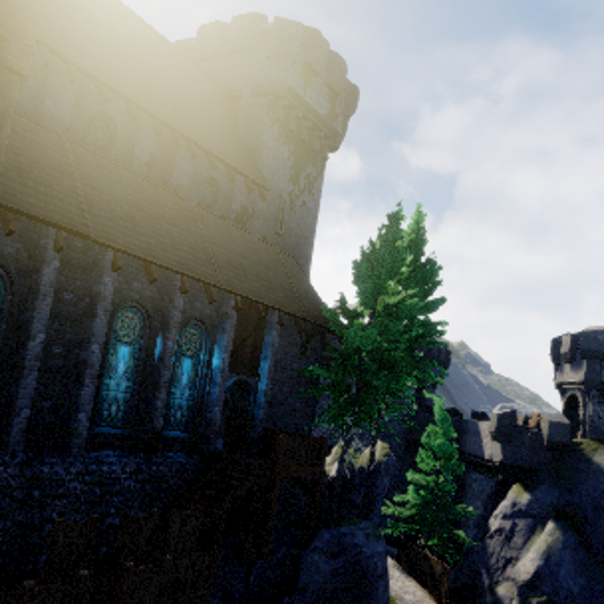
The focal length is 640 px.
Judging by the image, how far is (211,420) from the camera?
22424 millimetres

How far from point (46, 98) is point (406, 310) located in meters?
15.7

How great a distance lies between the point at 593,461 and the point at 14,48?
38360mm

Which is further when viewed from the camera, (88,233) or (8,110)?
(88,233)

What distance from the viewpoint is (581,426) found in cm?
4069

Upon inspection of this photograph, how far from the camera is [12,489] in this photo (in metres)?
15.5

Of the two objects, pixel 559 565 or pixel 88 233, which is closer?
pixel 88 233

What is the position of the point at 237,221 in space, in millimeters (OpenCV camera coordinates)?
(-2968, -3595, 28491)

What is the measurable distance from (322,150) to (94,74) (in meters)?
16.4

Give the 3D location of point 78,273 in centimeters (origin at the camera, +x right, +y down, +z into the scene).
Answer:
(-632, -80, 1764)

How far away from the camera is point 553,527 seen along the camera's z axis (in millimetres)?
35499

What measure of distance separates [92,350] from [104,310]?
118 centimetres

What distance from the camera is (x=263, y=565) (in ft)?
75.3

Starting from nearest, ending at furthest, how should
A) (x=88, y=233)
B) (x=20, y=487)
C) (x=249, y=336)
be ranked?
(x=20, y=487)
(x=88, y=233)
(x=249, y=336)

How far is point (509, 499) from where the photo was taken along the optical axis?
3877cm

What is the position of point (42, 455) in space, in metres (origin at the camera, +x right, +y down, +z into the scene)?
(-6.93, 4.10, 16.55)

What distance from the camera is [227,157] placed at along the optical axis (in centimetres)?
2750

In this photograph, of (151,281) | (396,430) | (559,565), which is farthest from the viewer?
(396,430)

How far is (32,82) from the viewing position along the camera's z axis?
1955 centimetres

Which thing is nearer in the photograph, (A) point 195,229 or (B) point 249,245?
(A) point 195,229

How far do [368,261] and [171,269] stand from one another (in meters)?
10.4

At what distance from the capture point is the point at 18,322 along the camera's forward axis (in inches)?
633

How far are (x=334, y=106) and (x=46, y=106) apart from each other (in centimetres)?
1853
